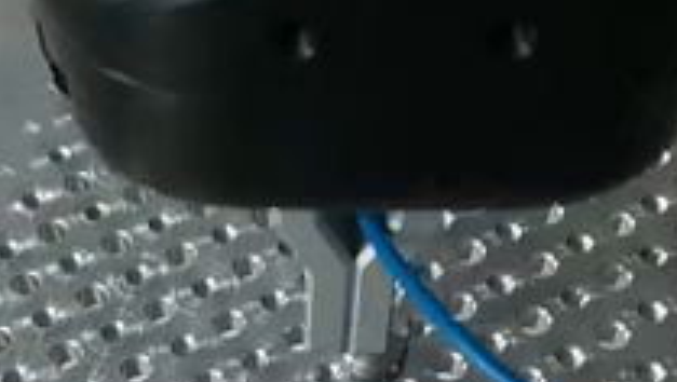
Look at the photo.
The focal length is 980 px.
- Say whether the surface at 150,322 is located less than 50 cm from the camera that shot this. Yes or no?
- yes
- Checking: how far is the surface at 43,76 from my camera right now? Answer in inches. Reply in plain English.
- From the viewpoint of this photo, the surface at 43,76 is 13.0 in away.
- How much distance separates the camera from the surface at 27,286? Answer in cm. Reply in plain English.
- The surface at 27,286 sits 27.4 cm from the camera.
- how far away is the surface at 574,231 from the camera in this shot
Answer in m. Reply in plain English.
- Along the camera's viewing axis, the surface at 574,231 is 0.289 m out.
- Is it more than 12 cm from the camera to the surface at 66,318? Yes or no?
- yes
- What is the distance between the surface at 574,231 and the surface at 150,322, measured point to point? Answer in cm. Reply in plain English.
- The estimated distance from the surface at 150,322 to the surface at 574,231 is 12.4 cm.
